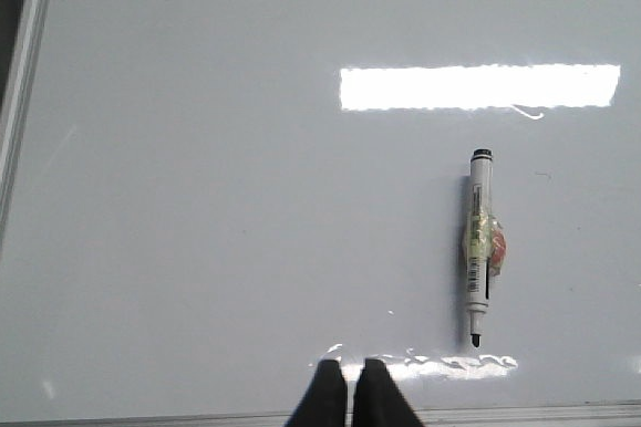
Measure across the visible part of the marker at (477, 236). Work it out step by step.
Actual span ≈ 13.6 cm
Endpoints: (476, 346), (479, 149)
Span in the image = √((479 − 476)² + (346 − 149)²) = 197 px
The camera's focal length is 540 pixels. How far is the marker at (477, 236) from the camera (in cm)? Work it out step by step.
Depth = focal length × actual span ÷ span in the image = 540 × 13.6 ÷ 197 = 37.3 cm
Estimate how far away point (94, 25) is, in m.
0.427
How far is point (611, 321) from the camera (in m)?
0.374
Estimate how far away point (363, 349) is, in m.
0.356
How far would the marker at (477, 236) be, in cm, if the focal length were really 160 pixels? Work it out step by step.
Depth = focal length × actual span ÷ span in the image = 160 × 13.6 ÷ 197 = 11.0 cm
